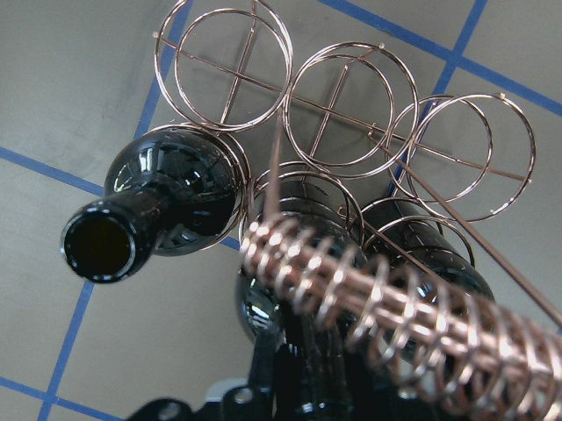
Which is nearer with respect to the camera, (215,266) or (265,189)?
(265,189)

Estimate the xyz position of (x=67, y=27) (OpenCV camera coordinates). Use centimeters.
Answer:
(-19.0, -15.7, 35.0)

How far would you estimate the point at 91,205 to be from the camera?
0.13 meters

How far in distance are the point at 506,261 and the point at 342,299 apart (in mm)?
358

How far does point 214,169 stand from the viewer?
0.22 meters

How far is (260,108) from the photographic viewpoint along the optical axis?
367mm

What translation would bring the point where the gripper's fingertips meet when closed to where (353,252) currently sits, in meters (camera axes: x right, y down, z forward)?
(0.023, -0.038, 0.043)

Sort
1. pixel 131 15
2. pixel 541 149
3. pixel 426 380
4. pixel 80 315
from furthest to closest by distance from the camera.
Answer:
1. pixel 80 315
2. pixel 541 149
3. pixel 131 15
4. pixel 426 380

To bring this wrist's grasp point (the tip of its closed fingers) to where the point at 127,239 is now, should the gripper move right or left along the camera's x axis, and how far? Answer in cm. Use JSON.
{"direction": "left", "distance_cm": 6.1}

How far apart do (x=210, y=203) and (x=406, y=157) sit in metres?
0.23

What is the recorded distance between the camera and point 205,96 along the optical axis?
364 mm

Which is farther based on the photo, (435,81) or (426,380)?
(435,81)

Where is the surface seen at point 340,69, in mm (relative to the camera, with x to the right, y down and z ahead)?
(48, -123, 361)

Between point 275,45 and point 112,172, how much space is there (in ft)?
0.67

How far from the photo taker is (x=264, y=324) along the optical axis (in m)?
0.18

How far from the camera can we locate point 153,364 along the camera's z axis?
427 millimetres

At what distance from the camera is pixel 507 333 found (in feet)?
0.33

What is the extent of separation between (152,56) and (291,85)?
0.12 metres

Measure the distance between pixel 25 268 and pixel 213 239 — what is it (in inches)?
11.14

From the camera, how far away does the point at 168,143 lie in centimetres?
20.7

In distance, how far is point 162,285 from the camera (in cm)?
40.6

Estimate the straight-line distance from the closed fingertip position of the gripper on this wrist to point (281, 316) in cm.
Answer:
2.1

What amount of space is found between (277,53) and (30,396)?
440 mm

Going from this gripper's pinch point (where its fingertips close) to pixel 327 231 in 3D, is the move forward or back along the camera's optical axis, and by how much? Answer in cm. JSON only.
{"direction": "forward", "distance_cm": 6.6}

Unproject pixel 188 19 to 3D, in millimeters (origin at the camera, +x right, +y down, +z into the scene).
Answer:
(-85, -163, 350)

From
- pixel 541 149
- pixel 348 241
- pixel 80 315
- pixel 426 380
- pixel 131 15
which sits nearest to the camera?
pixel 426 380

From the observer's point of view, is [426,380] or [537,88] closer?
[426,380]
